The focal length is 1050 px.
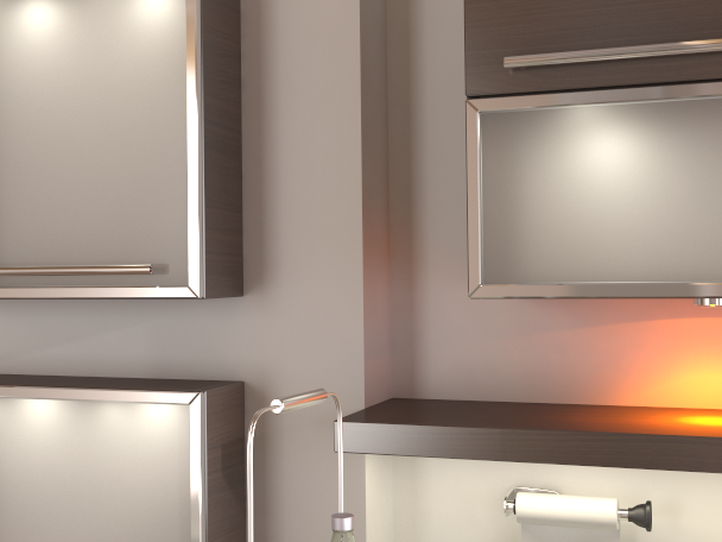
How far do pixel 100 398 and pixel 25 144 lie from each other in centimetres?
47

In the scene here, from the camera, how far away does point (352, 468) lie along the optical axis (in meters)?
1.81

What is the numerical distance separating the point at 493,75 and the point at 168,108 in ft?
1.80

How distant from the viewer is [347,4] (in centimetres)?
180

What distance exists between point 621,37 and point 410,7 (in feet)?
1.75

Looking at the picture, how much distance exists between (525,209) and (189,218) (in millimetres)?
551

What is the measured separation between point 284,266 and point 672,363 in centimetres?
68

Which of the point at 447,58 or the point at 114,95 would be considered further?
the point at 447,58

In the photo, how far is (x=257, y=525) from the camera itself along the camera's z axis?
1867 mm

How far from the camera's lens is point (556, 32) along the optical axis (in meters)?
1.52

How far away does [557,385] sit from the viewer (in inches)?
72.4

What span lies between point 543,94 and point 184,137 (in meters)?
0.59

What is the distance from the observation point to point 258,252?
73.3 inches

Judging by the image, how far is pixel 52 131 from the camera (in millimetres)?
1817

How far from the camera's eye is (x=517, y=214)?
1549 millimetres

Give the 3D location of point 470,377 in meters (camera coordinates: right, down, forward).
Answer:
(0.20, 0.19, 1.89)

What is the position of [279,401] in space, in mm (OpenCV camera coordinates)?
(-87, 139, 1129)

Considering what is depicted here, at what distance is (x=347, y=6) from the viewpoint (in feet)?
5.92

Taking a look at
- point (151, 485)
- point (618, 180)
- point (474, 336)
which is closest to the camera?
point (618, 180)

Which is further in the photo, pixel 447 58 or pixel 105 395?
pixel 447 58

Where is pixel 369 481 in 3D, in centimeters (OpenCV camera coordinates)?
(1, 36, 182)

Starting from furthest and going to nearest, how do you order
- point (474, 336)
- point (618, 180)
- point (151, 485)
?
point (474, 336)
point (151, 485)
point (618, 180)

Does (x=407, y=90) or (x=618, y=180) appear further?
(x=407, y=90)
